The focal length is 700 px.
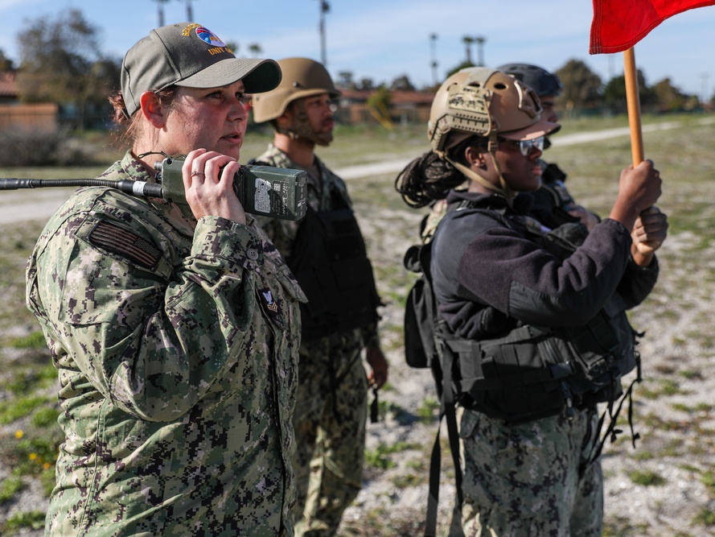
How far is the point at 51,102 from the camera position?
3900 centimetres

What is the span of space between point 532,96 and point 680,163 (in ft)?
55.4

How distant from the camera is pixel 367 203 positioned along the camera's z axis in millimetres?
11188

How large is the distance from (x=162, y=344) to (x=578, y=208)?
2.69 metres

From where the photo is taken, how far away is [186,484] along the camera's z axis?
1.72 m

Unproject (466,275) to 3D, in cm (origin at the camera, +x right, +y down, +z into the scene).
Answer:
(36, 2, 230)

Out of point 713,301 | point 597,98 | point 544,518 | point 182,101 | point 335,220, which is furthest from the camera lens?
point 597,98

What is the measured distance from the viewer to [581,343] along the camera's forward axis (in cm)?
234

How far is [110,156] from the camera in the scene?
22970mm

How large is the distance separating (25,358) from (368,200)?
22.8 feet

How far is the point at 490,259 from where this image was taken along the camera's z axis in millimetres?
2247

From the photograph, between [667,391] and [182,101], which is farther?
[667,391]

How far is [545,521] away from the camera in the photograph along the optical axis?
236 centimetres

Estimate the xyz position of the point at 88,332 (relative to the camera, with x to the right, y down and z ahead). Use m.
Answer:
(-0.58, 0.14, 1.50)

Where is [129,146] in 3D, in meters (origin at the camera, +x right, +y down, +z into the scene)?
(-0.67, -0.36, 2.04)

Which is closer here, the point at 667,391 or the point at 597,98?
the point at 667,391

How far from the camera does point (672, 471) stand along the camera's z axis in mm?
3864

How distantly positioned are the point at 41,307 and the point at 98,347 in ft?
0.97

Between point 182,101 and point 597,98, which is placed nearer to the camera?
point 182,101

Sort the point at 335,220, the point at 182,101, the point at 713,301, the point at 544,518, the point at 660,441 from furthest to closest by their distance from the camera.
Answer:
the point at 713,301 → the point at 660,441 → the point at 335,220 → the point at 544,518 → the point at 182,101

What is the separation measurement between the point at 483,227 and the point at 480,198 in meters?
0.16

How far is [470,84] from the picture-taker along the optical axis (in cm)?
259

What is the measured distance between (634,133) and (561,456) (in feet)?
3.90
